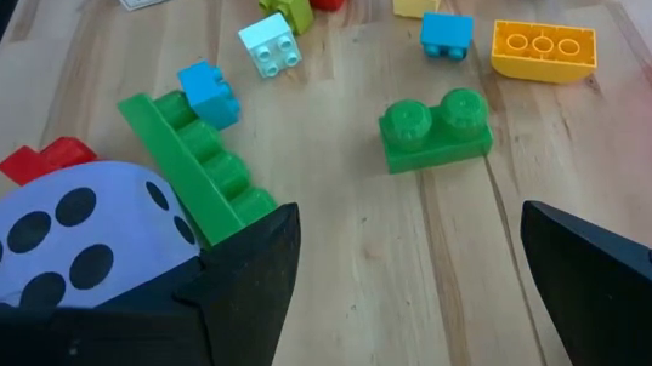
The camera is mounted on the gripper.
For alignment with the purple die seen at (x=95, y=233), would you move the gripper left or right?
Left.
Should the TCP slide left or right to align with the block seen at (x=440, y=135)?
Right.
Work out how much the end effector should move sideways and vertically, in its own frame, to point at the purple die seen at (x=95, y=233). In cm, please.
12.5 cm to the left, 2.6 cm down.
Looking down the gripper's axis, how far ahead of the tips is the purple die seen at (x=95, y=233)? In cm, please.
Approx. 3.9 cm.
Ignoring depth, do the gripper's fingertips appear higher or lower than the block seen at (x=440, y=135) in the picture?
Lower.
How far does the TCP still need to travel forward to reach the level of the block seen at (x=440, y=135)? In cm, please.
Approx. 12.1 cm.
